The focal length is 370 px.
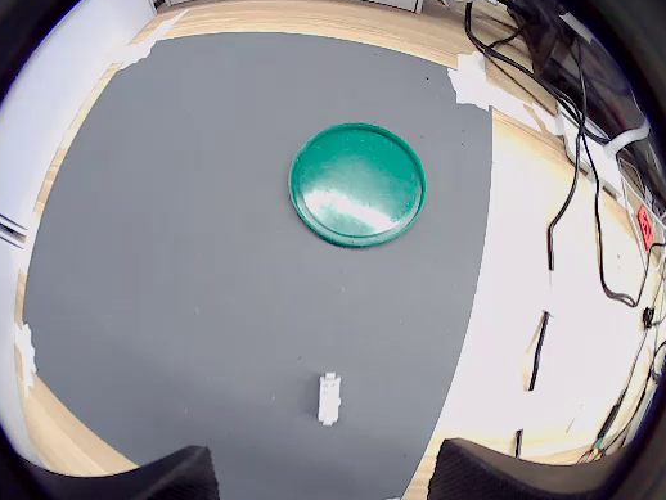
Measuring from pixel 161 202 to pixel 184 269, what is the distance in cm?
5.4

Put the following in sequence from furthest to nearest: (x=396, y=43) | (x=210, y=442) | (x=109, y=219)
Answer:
(x=396, y=43), (x=109, y=219), (x=210, y=442)

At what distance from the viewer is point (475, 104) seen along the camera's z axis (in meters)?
0.25

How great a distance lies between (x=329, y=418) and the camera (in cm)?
17.5

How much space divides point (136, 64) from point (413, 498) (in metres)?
0.47

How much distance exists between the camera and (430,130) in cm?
24.1

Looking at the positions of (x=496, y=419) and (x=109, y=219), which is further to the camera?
(x=109, y=219)

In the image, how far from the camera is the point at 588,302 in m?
0.21

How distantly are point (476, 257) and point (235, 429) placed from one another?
188 millimetres

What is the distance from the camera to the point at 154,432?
191mm

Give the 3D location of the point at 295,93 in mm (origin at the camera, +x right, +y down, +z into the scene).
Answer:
(-28, -119, 249)

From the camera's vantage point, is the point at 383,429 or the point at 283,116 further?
the point at 283,116

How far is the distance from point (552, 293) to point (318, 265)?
172mm

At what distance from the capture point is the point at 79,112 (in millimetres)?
263

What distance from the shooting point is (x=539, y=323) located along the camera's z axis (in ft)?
0.68

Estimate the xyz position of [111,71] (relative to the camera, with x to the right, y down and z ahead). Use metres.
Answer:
(-0.260, -0.220, 0.276)

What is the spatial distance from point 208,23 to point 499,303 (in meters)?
0.38

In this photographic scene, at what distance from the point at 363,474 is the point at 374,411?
47 millimetres

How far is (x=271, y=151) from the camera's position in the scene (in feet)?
0.78

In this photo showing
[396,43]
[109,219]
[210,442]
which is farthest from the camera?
[396,43]

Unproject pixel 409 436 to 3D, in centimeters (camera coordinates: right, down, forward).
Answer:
(4.9, 11.5, 19.2)

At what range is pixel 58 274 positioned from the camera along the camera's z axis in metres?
0.22

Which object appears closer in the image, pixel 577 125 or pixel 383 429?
pixel 383 429
